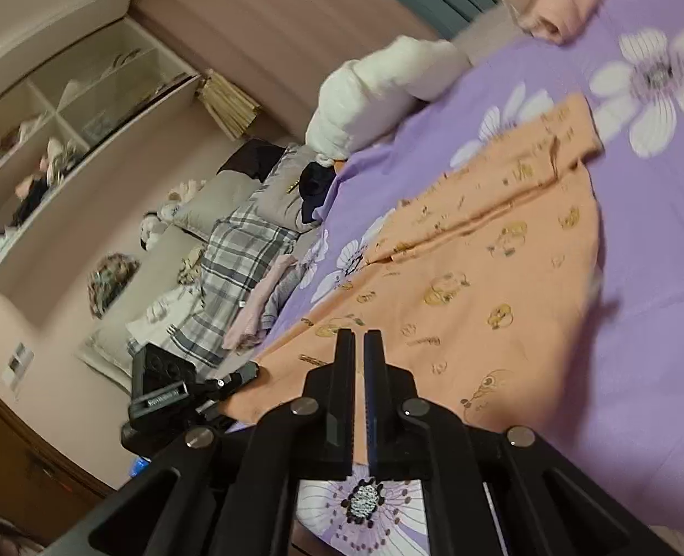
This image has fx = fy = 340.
When you look at this photo, can you tell me which of the two, point 385,235 or point 225,322, is positioned farther away from the camera that took it?
Answer: Point 225,322
Point 614,325: less than 6.7 centimetres from camera?
Answer: No
In this picture, how far from the camera is point 178,412? No need to be exact.
Answer: Approximately 29 centimetres
Determine the distance from point 514,270 to point 385,235. No need to be exact.
Answer: Approximately 30 centimetres
